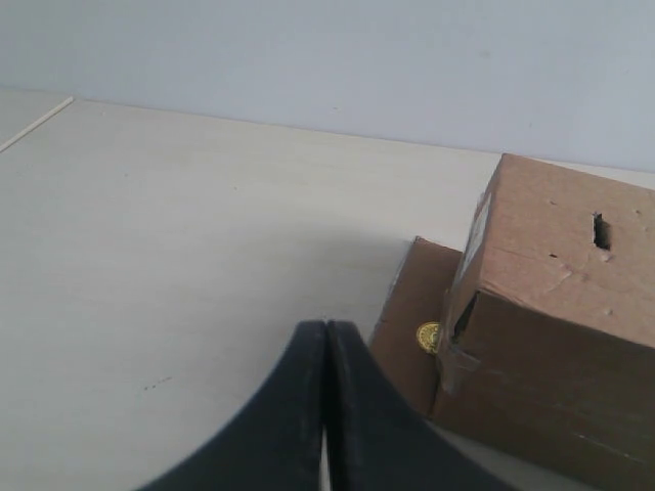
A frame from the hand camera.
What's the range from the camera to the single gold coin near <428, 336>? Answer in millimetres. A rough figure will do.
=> Approx. 376 mm
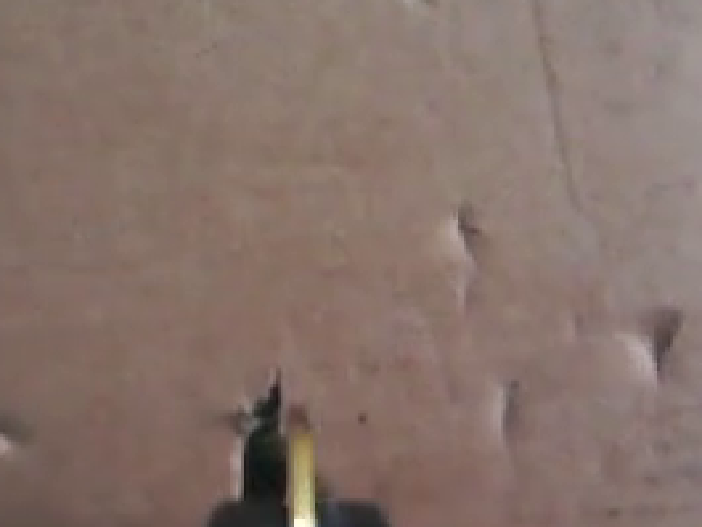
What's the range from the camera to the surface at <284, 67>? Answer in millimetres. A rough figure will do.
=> Approx. 170 mm
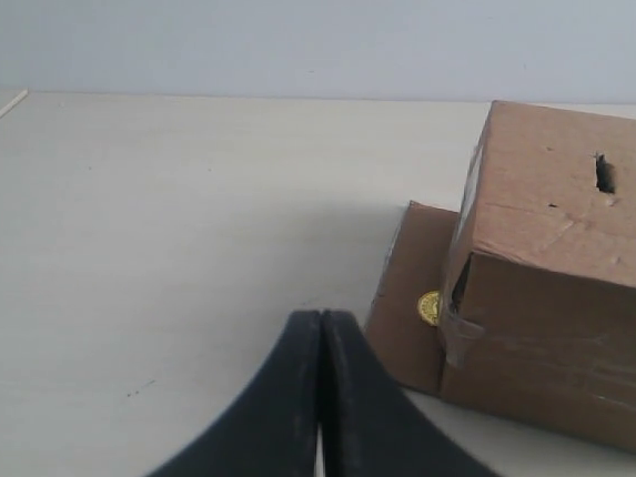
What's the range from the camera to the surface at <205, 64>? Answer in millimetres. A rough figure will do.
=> Approx. 655 mm
